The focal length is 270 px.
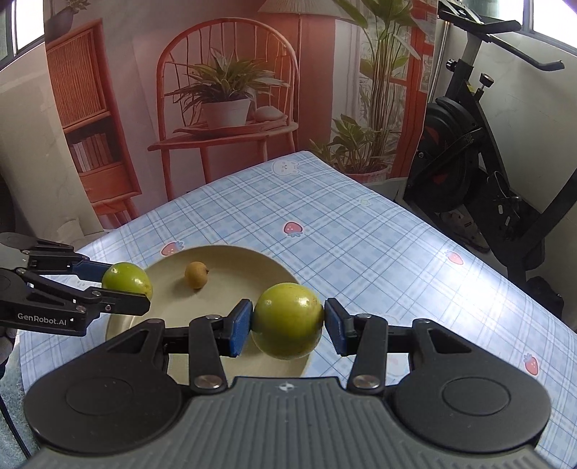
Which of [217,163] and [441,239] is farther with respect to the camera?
[217,163]

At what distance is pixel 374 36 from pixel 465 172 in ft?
1.97

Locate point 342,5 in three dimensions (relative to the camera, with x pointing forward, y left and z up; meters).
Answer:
(0.595, -0.176, 0.709)

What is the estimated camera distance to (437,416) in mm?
41

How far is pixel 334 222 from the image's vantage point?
1.257 ft

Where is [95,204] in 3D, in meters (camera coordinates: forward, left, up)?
(0.806, 0.670, 0.124)

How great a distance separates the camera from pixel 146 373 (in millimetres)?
56

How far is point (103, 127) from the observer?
2.158 feet

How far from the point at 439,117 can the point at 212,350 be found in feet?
3.91

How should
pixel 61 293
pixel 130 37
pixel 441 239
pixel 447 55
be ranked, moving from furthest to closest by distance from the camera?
pixel 447 55, pixel 130 37, pixel 441 239, pixel 61 293

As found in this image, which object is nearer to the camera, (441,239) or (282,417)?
(282,417)

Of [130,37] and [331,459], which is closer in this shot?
[331,459]

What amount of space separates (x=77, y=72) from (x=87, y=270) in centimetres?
74.6

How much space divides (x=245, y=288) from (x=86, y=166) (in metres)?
0.80

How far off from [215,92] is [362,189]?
0.55 meters

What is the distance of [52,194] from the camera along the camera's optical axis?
3.064 feet

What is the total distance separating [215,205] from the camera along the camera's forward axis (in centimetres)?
41.5

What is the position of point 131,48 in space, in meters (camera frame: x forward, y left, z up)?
(0.542, 0.428, 0.534)

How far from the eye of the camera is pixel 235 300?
0.28 metres

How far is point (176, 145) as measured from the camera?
31.24 inches

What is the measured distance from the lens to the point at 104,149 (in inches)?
27.72

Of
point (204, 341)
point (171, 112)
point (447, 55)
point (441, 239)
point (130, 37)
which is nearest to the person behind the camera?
point (204, 341)

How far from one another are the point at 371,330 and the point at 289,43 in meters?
0.84
